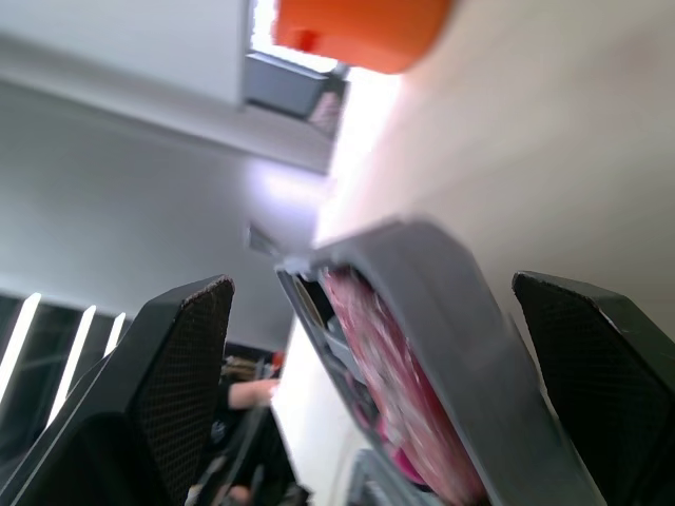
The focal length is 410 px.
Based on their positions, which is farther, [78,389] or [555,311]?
[555,311]

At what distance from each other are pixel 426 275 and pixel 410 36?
31.7 cm

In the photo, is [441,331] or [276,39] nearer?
[441,331]

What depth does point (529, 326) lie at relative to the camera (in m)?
0.09

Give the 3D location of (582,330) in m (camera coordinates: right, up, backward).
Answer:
(0.043, -0.013, -0.072)

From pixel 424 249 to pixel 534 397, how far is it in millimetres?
36

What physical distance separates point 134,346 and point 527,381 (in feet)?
0.24

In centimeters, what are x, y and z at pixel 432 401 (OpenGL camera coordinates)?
(1.9, -2.9, -8.2)

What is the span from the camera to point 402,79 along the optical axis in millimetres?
447

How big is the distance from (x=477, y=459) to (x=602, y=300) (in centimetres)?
3.5

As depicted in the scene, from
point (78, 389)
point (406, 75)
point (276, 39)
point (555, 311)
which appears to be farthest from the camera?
point (406, 75)

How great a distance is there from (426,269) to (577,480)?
1.88 inches

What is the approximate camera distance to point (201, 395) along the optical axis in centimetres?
7.7

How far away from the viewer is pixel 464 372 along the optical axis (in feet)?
0.25

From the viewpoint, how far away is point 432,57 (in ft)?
1.18

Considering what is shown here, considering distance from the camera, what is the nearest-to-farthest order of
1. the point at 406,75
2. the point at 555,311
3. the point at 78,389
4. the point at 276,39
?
1. the point at 78,389
2. the point at 555,311
3. the point at 276,39
4. the point at 406,75

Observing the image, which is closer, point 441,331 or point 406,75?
point 441,331

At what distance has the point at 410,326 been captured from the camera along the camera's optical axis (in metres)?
0.08

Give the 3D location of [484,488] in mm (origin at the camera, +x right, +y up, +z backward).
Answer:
(29, -46, -80)

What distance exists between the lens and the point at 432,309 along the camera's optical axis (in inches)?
3.09

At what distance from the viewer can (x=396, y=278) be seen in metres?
0.08

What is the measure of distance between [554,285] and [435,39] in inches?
12.64

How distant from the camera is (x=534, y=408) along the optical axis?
0.08 metres
